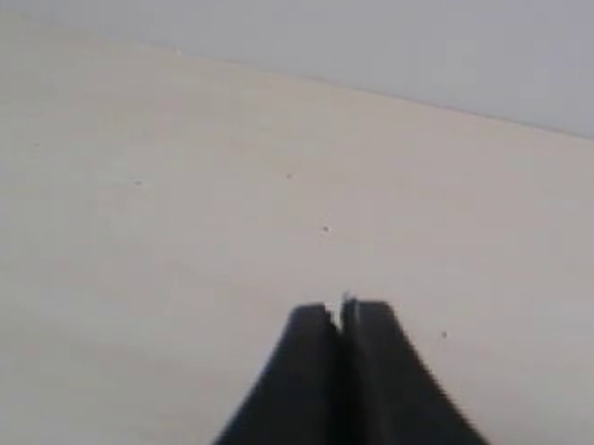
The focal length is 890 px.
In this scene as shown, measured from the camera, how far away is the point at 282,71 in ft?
2.30

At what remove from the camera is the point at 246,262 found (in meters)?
0.49

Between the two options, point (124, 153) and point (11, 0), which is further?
point (11, 0)

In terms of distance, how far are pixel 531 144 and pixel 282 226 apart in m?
0.24

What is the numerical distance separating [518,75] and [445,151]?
9.5 centimetres

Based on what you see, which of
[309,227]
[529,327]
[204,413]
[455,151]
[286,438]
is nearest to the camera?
[286,438]

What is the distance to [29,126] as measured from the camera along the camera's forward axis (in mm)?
577

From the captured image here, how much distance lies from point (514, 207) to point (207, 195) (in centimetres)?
19.9

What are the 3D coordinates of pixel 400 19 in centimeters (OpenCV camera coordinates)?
(7.8, -15.2, 65.7)

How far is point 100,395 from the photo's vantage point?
0.40 m

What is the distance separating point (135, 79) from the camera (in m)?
0.66

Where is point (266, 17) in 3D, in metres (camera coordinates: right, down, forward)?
(-0.024, -0.157, 0.674)

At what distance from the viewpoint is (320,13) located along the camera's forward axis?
26.20 inches

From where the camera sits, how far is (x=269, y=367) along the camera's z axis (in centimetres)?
10.0

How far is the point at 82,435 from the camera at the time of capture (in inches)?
14.81

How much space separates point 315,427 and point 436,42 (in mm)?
605

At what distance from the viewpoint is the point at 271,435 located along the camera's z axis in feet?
0.28

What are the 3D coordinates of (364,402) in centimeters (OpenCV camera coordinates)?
(0.7, 1.8, 9.2)

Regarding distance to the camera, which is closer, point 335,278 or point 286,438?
point 286,438

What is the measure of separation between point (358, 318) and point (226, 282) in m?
0.36

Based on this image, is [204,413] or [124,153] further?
[124,153]

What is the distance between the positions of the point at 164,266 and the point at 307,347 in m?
0.38

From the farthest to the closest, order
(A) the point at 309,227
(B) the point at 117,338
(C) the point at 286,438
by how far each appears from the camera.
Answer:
1. (A) the point at 309,227
2. (B) the point at 117,338
3. (C) the point at 286,438
